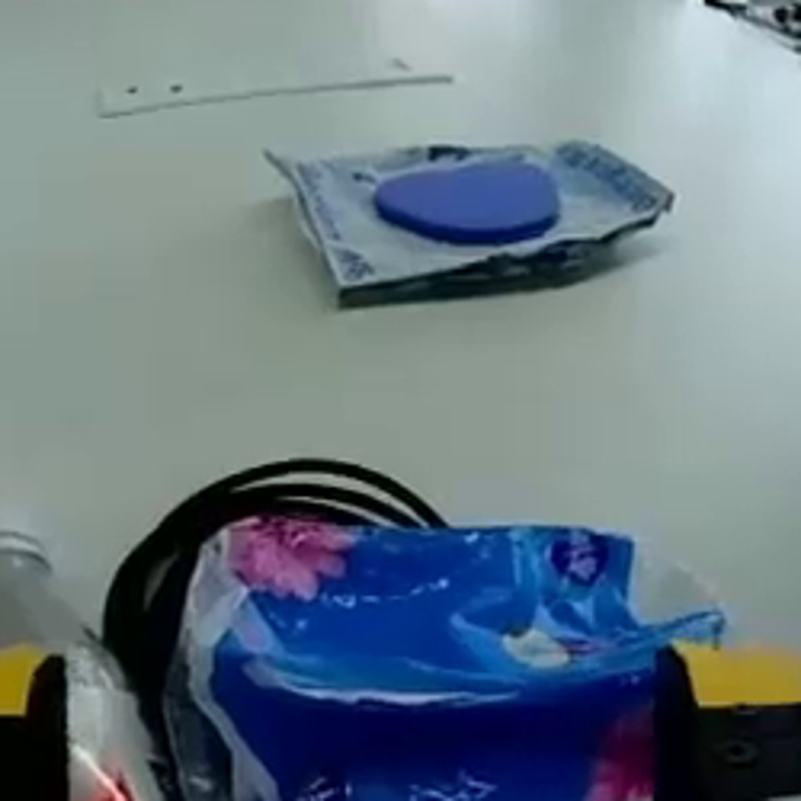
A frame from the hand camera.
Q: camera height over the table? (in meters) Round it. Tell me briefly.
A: It's 0.19 metres up.
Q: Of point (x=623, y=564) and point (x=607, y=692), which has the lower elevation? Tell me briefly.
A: It's point (x=623, y=564).
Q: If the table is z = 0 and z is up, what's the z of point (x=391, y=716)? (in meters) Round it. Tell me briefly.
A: It's 0.05 metres up.
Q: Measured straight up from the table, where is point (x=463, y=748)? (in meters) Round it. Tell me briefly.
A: It's 0.04 metres up.
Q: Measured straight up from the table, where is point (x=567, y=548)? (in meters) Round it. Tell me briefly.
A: Its height is 0.02 metres.
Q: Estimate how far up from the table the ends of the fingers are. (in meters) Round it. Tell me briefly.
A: The tips are 0.07 metres up.
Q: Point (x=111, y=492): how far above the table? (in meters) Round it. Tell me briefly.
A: It's 0.00 metres up.
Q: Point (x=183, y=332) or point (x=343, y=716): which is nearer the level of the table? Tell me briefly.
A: It's point (x=183, y=332).
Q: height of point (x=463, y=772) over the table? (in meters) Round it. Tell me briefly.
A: Its height is 0.03 metres.
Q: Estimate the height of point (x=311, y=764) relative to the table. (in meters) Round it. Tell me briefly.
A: Its height is 0.04 metres.
